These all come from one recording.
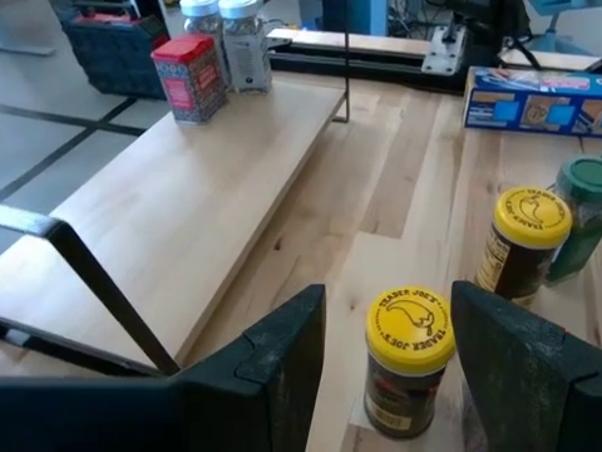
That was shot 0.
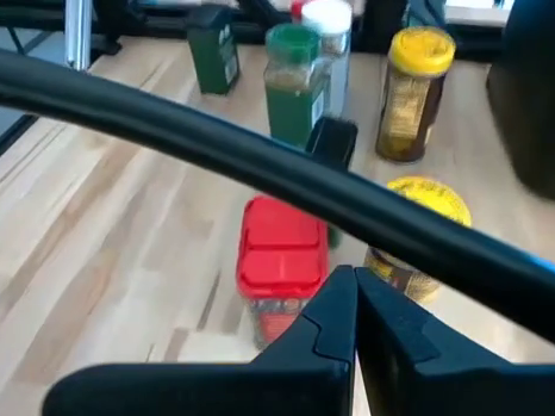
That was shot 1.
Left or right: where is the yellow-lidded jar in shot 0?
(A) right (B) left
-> A
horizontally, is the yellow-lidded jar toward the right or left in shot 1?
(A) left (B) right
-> B
